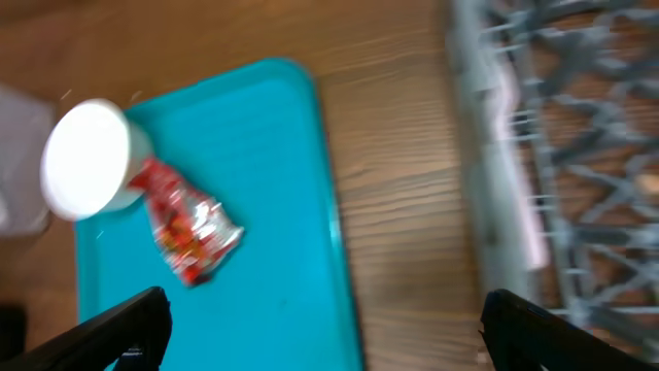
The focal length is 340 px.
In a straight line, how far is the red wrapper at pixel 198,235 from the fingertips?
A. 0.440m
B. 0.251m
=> B
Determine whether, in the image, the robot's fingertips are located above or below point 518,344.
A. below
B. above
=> B
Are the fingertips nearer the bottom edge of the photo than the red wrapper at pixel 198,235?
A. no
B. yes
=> B
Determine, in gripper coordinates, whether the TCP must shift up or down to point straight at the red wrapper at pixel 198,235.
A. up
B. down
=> B
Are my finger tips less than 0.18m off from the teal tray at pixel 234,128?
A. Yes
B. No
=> B
